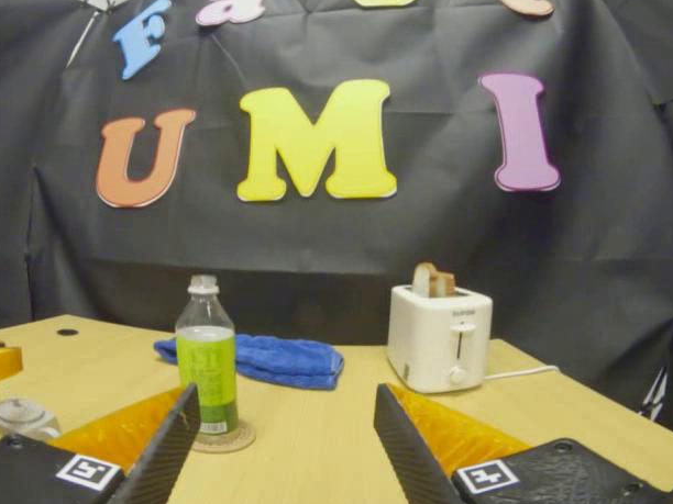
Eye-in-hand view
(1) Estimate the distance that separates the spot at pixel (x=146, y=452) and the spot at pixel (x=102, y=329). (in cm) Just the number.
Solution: 86.8
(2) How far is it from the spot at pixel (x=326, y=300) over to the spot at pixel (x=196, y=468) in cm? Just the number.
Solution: 48.3
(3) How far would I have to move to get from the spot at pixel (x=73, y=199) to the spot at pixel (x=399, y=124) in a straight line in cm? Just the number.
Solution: 97.8
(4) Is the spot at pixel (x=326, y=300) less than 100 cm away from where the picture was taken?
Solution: Yes
